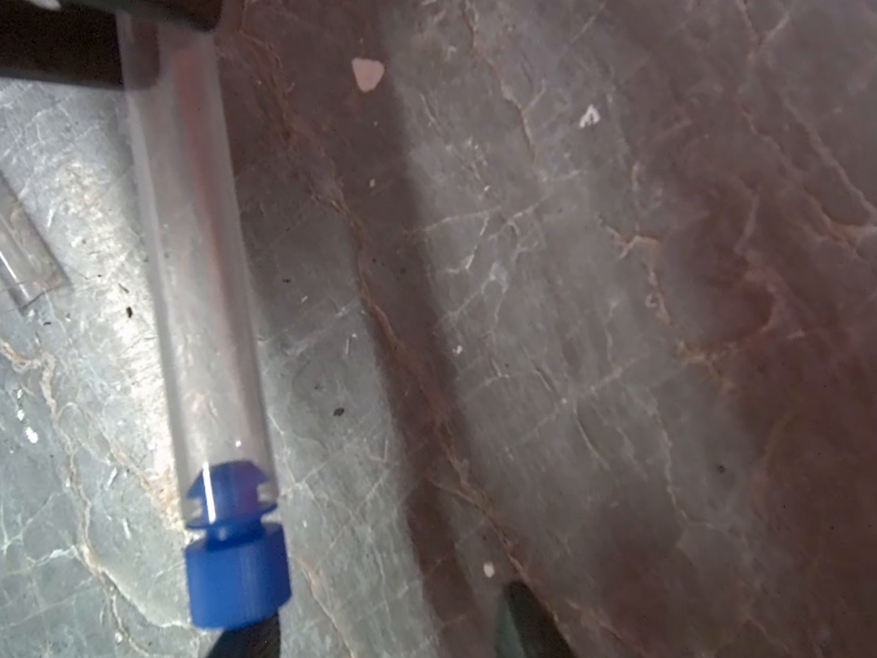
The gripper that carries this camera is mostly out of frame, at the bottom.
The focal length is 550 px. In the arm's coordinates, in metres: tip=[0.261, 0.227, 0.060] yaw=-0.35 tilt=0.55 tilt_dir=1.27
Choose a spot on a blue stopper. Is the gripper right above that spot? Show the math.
Blue stopper: pixel (237, 577)
Spot straight below the gripper: (389, 540)
Gap right in the image ~ -0.022 m
Gap up in the image ~ 0.013 m (as if seen from straight overhead; perspective puts the point's pixel below the landing spot)
Image right, in the arm's axes = (cos(yaw), sin(yaw)) = (cos(-0.35), sin(-0.35)) = (0.939, -0.343)
Image up, in the arm's axes = (-sin(yaw), cos(yaw)) = (0.343, 0.939)
Move = gap right * image right + gap up * image up = -0.022 * (0.939, -0.343) + 0.013 * (0.343, 0.939) = (-0.016, 0.020) m
Goal = tip + move = (0.261, 0.227) + (-0.016, 0.020) = (0.245, 0.247) m
Distance to move = sqrt((-0.016)**2 + 0.020**2) = 0.026 m
Lined up (within 0.02 m)? 0.026 >= 0.02, so no
